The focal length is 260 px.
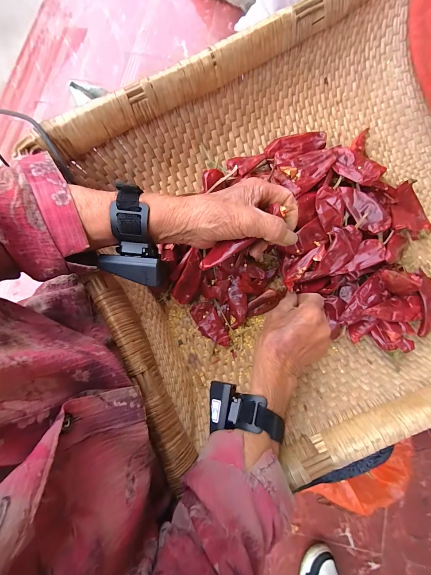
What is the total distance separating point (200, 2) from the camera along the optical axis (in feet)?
3.65

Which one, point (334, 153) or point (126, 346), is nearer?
point (126, 346)

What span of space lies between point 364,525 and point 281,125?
41.76 inches

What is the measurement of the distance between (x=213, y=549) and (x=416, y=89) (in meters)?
0.59

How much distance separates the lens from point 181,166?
393mm

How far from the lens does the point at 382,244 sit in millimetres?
337

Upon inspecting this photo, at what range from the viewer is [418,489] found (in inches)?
30.51

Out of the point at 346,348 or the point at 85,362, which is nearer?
the point at 85,362

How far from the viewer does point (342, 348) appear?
15.56 inches

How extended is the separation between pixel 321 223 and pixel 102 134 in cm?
29.9

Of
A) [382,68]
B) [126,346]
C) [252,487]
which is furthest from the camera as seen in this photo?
[382,68]

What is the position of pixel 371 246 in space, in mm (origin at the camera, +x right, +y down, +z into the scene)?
(204, -53, 343)

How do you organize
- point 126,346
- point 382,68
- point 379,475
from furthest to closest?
point 379,475 → point 382,68 → point 126,346

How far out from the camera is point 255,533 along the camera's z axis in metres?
0.23

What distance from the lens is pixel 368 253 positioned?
0.34 m

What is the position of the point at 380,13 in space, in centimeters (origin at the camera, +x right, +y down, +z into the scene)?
(22.1, -36.6, 35.3)

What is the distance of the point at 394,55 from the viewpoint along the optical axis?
37.3 centimetres

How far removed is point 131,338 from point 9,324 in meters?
0.11

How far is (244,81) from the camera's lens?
0.35m

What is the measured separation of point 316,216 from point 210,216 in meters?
0.19

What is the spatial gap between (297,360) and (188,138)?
331 mm

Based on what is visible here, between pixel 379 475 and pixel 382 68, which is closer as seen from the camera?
pixel 382 68

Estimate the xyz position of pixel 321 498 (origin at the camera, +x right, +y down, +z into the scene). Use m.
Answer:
(0.309, 0.616, 0.771)
